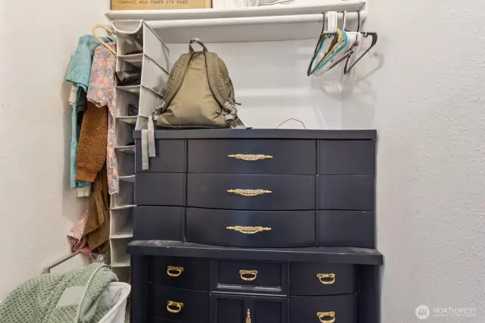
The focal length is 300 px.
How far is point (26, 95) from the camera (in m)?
1.187
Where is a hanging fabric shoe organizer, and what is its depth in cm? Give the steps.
Position in the image: (132, 116)
Edges: (119, 275), (142, 20)
Size in pixels = sqrt((142 - 119)**2 + (275 - 20)**2) = 256 px
True size ~ 127.0 cm
Depth = focal length * true size / size in pixels = 300 * 127.0 / 256 = 148.8 cm
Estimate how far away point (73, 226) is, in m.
1.437
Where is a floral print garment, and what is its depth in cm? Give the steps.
Position in the image: (105, 98)
Edges: (101, 45), (114, 192)
Size in pixels = sqrt((114 - 101)**2 + (192 - 45)**2) = 148 px
True size ~ 68.1 cm
Depth = focal length * true size / size in pixels = 300 * 68.1 / 148 = 138.0 cm
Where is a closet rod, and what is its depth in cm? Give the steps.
Position in the image: (252, 21)
Edges: (149, 24), (366, 17)
Size in pixels = sqrt((366 - 149)**2 + (24 - 17)**2) = 217 px
True size ~ 102.5 cm
Depth = focal length * true size / size in pixels = 300 * 102.5 / 217 = 141.7 cm
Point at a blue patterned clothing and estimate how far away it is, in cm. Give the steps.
Position in the image: (81, 83)
Edges: (72, 186), (87, 35)
Size in pixels = sqrt((87 - 72)**2 + (186 - 35)**2) = 152 px
True size ~ 69.0 cm
Depth = focal length * true size / size in pixels = 300 * 69.0 / 152 = 136.2 cm
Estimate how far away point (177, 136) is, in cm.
127.6
